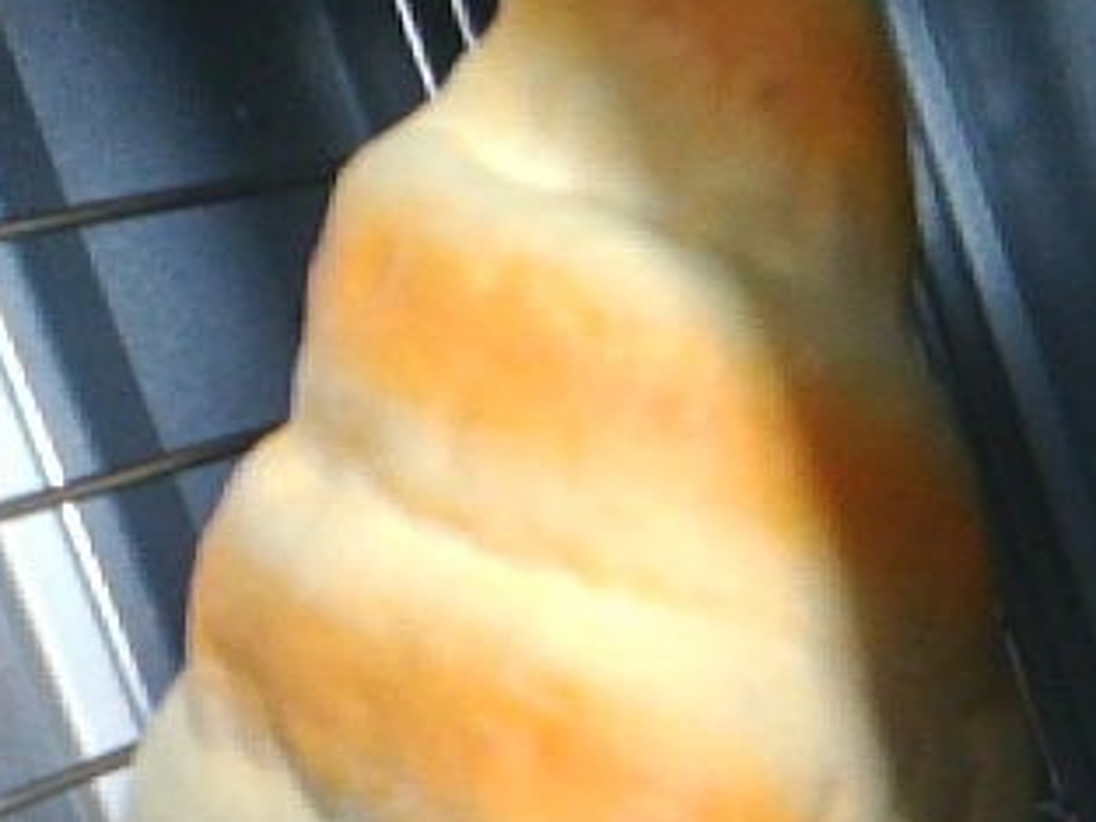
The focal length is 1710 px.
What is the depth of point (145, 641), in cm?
18.9
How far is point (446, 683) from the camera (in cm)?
10.6
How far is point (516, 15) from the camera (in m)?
0.120
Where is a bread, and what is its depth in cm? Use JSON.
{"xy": [597, 687], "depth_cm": 10.4}
